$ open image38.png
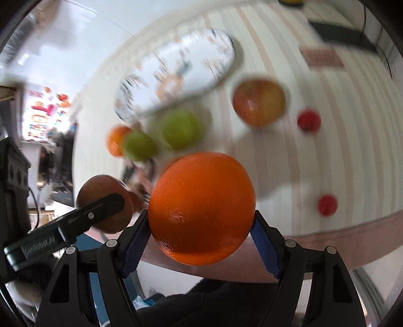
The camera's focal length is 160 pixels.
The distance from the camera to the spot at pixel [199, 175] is 8 cm.
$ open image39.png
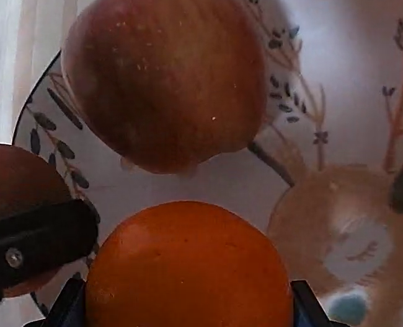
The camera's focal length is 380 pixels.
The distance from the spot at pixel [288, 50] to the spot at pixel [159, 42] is 7 cm.
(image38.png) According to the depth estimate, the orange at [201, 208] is 8 cm from the camera.
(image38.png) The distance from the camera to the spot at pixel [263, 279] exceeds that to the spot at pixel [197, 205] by 8 cm.
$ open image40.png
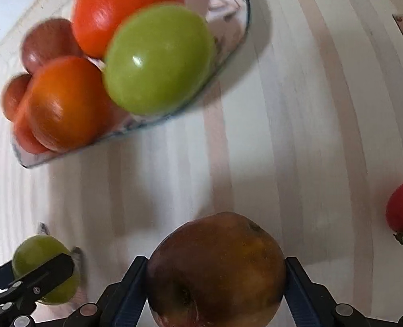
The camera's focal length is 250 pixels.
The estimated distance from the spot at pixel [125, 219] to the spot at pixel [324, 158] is 14 cm.
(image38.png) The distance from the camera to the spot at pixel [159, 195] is 9 cm.
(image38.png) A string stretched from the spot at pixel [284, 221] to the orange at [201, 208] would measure 13 cm.
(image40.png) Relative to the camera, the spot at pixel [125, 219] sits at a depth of 17 cm.
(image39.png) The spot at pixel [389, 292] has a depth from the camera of 12 cm.
